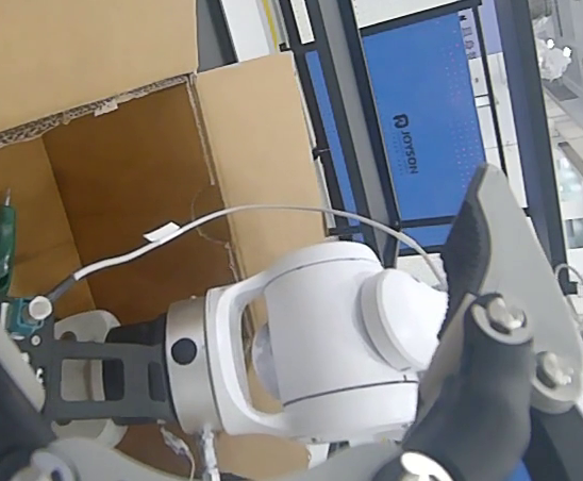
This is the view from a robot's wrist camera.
The distance from the camera to the surface at <357, 128> is 44.5 in.
The z-distance from the camera to the surface at <418, 375> is 11.1 in.
The surface at <403, 133> appears at a camera distance of 124.1 in.
Of the surface at <113, 14> and the surface at <522, 123>, the shallower in depth is the surface at <113, 14>.
The depth of the surface at <287, 208> is 17.9 in.
The photo places the surface at <251, 173> at a depth of 16.5 in.
